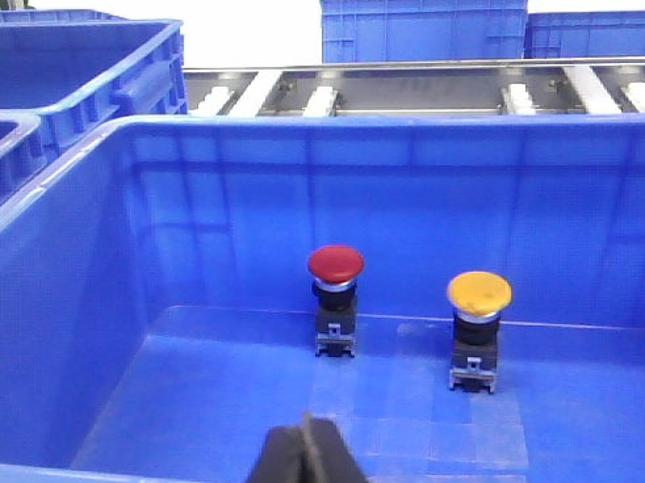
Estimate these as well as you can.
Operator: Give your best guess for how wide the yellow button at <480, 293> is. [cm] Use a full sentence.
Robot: The span of the yellow button at <480, 293> from edge to edge is 3.6 centimetres.
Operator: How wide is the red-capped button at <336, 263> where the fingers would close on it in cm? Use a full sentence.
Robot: A gripper closing on the red-capped button at <336, 263> needs an opening of about 3.5 centimetres.
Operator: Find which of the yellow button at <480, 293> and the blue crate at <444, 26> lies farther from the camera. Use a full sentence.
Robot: Of the yellow button at <480, 293> and the blue crate at <444, 26>, the camera is farther from the blue crate.
